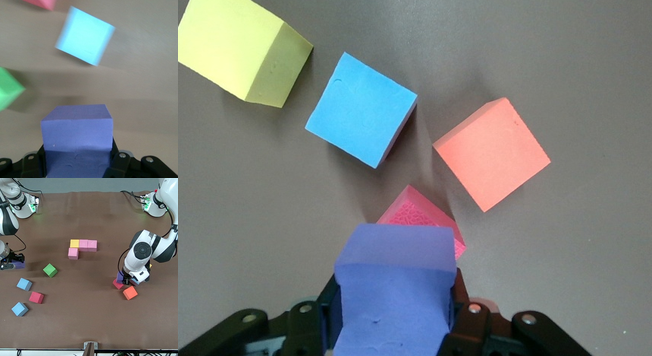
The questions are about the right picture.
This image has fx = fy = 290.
Camera-to-red block at column 424, row 216 range? Reply in plain English.
219 mm from the camera.
Now determine: the orange block at column 490, row 153 or the spot at column 318, row 269, which is farther from the camera? Reply in plain English.
The spot at column 318, row 269.
Find the depth of the light blue block at column 362, row 110. Reply in plain English.
210 mm from the camera.
From where this photo was taken, how far away is the spot at column 316, row 145? Reply in plain English.
I'd say 273 mm.
Tell me the distance from the viewpoint to the spot at column 554, row 276. Reply in plain English.
About 292 mm from the camera.
What's the distance from my viewpoint to the purple block at column 395, row 290? Reply in plain English.
133 mm, roughly.
How far does the camera sit from the yellow block at column 239, row 45? Reply in plain English.
Around 201 mm.
